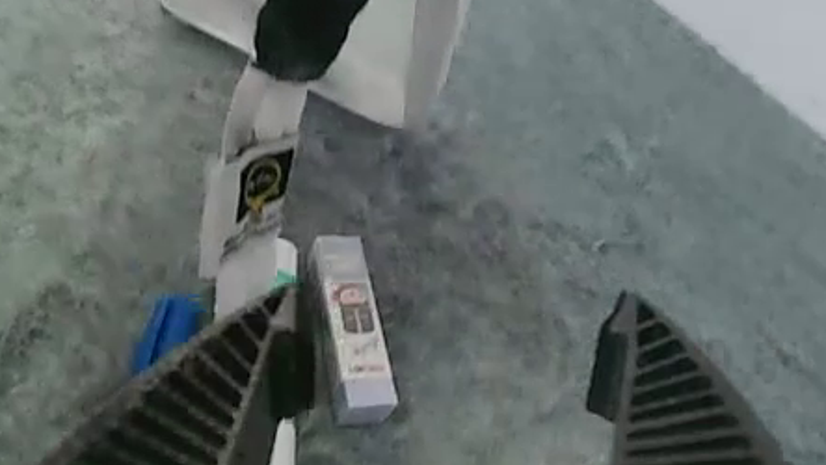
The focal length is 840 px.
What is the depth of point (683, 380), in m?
0.101
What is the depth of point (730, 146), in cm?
41.4
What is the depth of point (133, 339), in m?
0.248
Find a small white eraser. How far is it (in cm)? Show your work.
Pixel: (363, 395)
Edge pixels: (338, 237), (368, 423)
Size in pixels = sqrt((368 - 338)^2 + (423 - 237)^2) = 188 px
Actual size: about 5.9 cm
Distance = focal length * actual size / size in pixels = 840 * 5.9 / 188 = 26.4 cm
